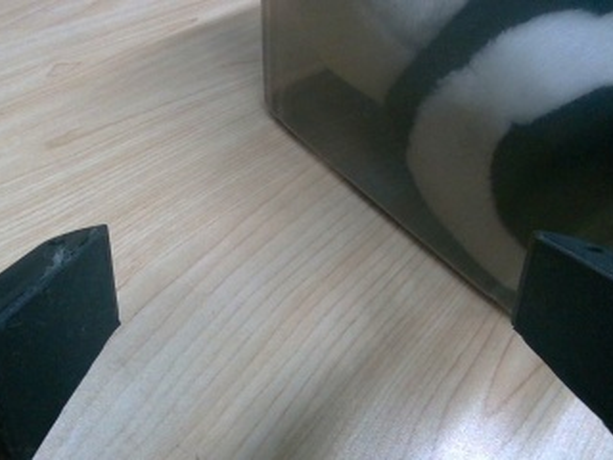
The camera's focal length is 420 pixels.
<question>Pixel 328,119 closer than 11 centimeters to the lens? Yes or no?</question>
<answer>No</answer>
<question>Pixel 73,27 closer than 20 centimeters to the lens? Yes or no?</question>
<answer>No</answer>
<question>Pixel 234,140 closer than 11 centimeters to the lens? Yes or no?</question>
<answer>No</answer>
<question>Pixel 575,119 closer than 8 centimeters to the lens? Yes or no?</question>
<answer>No</answer>
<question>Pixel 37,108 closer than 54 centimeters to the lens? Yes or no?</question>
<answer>Yes</answer>
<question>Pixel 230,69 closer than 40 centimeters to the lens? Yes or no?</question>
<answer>Yes</answer>
